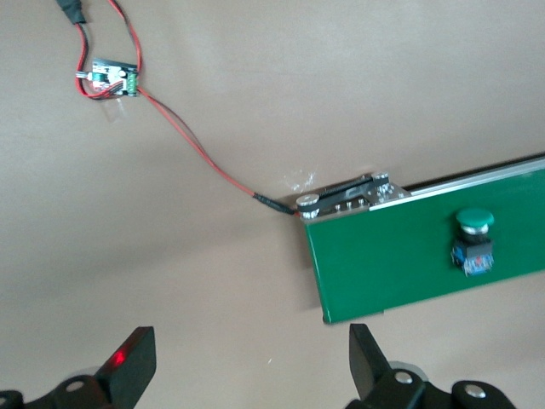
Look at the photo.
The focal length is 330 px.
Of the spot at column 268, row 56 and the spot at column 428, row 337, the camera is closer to the spot at column 268, row 56.
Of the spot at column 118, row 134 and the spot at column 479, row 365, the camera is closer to the spot at column 118, row 134.
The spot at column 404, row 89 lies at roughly 41.5 cm from the camera.
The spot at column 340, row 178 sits 44.7 cm from the camera.
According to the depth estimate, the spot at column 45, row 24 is 36.1 cm from the camera.
